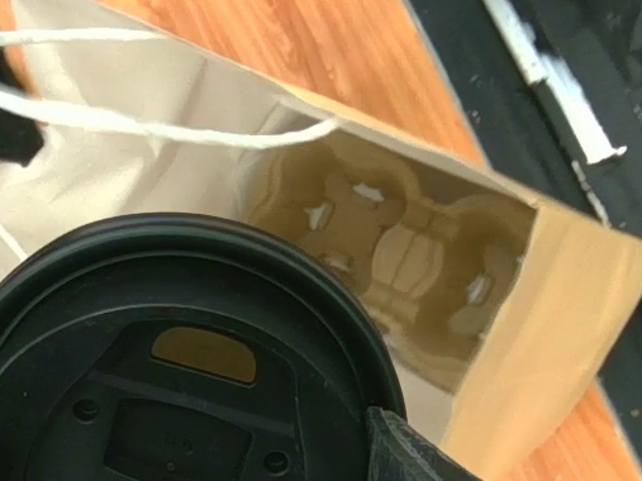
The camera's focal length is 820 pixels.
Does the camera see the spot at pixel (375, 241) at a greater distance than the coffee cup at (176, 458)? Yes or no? yes
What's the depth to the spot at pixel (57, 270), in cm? approximately 13.7 centimeters
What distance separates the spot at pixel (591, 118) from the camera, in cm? approximately 47.6 centimeters
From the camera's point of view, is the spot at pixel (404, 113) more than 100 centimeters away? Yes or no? no
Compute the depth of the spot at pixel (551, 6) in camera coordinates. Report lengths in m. approximately 0.489 meters
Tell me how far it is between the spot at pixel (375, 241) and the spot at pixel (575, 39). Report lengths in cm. approximately 14.9 centimeters
